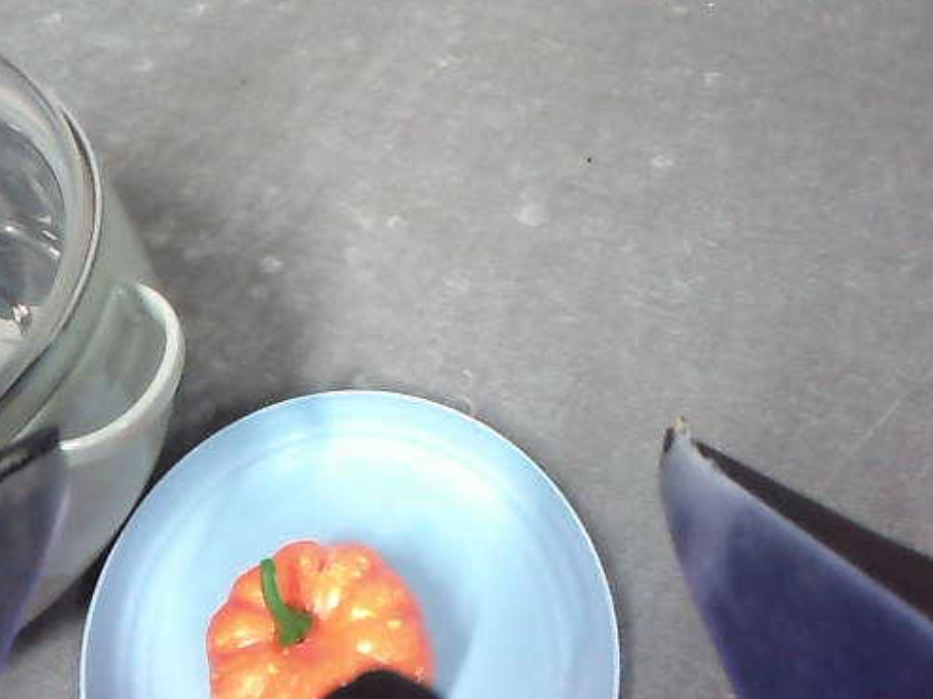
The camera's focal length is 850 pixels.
Operator: Suppose you drive the end effector forward by 53 millimetres. Would you still come up short of the pumpkin? Return a boolean.
Robot: True
Operator: Work out how much the end effector should move sideways and vertically to point at the pumpkin.
Robot: 16 millimetres left, then 142 millimetres down.
